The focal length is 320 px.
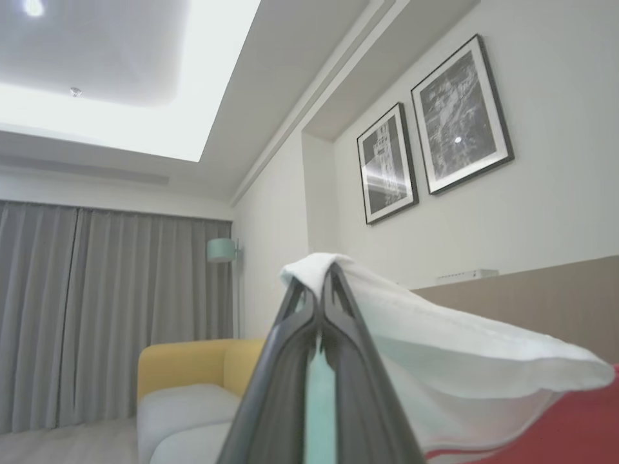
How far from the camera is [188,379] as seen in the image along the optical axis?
2.492m

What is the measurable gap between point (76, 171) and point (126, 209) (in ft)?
1.841

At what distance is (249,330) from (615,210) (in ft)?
9.197

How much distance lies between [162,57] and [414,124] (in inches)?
66.63

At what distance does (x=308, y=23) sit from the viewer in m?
1.814

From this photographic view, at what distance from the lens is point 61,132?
2580 millimetres

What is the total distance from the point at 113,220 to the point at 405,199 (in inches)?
120.12

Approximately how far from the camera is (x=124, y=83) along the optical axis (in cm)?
230.8

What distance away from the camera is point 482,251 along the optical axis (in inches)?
51.25

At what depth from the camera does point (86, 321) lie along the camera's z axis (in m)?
2.943

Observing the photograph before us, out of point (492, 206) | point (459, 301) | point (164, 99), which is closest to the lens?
point (459, 301)

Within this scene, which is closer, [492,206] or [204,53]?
[492,206]

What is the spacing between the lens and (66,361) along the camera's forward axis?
2771mm

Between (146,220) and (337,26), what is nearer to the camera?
(337,26)

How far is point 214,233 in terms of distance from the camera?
3.800m

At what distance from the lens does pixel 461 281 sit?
1.080m

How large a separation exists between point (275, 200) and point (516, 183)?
1826 millimetres

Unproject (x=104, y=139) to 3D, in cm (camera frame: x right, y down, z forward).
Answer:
(-174.2, -78.6, 269.8)

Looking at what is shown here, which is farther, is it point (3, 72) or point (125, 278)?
point (125, 278)

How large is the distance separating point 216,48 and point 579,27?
1.891 meters

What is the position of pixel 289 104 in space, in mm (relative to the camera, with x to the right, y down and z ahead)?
(-153, -962, 2422)

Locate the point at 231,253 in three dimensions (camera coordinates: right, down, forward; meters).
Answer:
(-0.792, 0.222, 3.231)

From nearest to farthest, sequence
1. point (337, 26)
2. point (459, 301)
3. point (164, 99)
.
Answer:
point (459, 301) → point (337, 26) → point (164, 99)
